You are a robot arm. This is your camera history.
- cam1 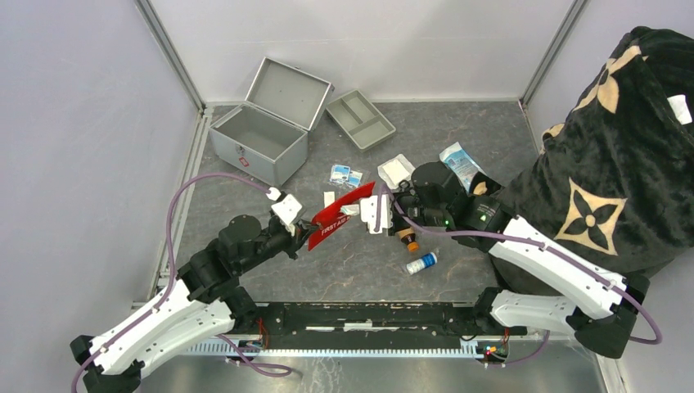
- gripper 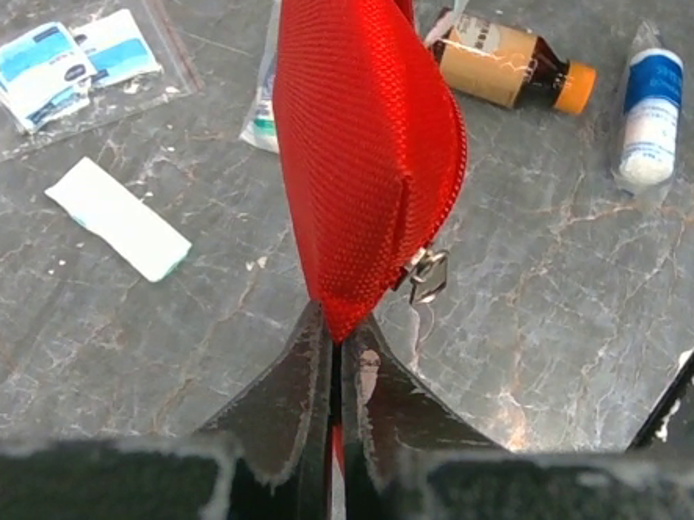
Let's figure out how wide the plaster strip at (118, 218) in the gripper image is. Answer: 0.030 metres
